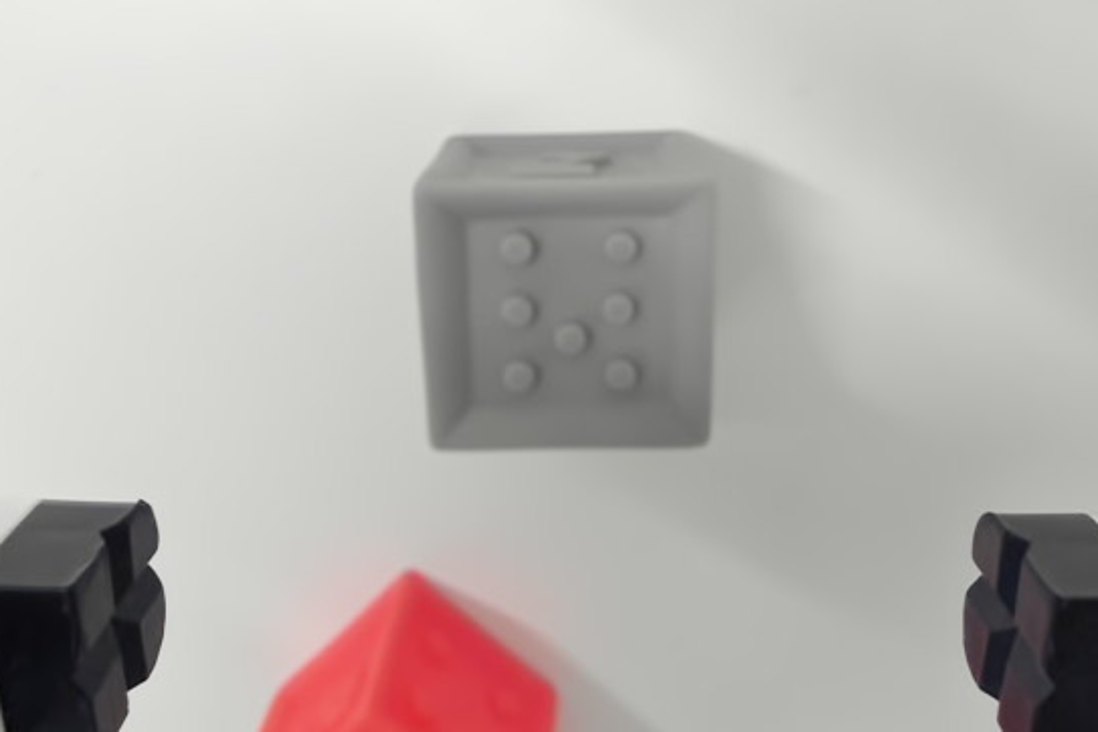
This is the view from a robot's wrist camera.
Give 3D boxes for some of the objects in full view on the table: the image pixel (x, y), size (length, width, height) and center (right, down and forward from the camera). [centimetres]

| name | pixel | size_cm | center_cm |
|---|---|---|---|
| gray cube | [567, 282] | [5.6, 5.2, 5.5] | [0.6, -1.9, 21.4] |

